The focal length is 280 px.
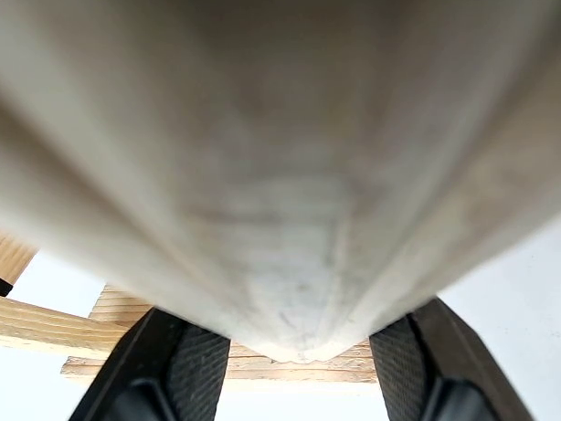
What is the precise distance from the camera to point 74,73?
0.041 metres

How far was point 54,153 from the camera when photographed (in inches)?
1.72

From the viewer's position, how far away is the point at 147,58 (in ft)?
0.131

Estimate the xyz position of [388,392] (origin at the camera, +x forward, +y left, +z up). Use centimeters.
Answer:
(7.0, -2.9, -4.8)

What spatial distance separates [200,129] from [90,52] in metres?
0.017

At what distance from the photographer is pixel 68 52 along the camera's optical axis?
0.040 metres

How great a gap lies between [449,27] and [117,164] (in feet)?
0.167

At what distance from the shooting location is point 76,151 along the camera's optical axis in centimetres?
4.4

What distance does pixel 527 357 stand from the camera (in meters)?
0.174

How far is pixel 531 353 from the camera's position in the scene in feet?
0.574

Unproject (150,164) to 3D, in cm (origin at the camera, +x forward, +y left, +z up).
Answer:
(4.5, 2.0, 0.7)

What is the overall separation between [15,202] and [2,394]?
0.283 meters

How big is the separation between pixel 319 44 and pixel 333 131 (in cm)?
1.1

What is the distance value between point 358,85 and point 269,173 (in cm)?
1.8

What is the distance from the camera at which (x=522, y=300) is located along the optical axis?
0.199m

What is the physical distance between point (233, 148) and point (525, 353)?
0.799ft

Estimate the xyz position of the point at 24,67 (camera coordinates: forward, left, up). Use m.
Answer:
(0.041, 0.036, 0.020)

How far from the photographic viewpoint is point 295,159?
0.043 m
